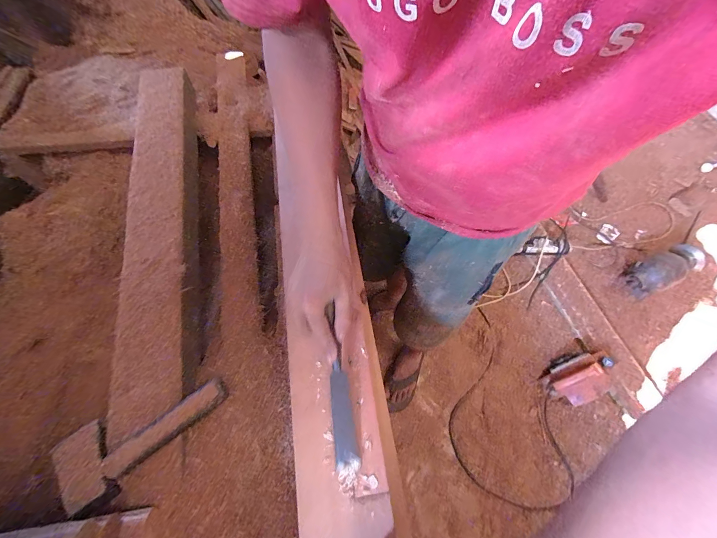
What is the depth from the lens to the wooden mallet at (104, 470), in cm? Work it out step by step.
Edge pixels: (60, 500), (221, 381)
True size across the line of sight ≈ 29.3 cm
Size in the image = √((221 - 60)² + (500 - 381)²) = 200 px
Focal length ≈ 320 px
Distance = focal length · true size / size in the image = 320 · 29.3 / 200 = 46.9 cm
